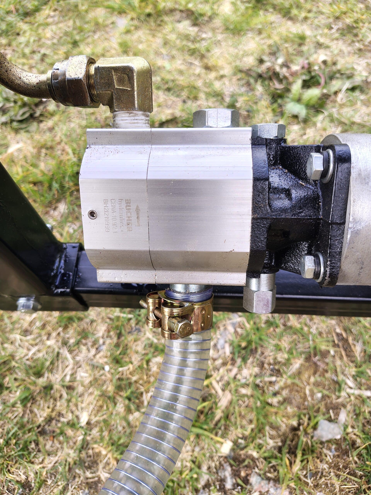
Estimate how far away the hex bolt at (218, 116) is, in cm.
20.2
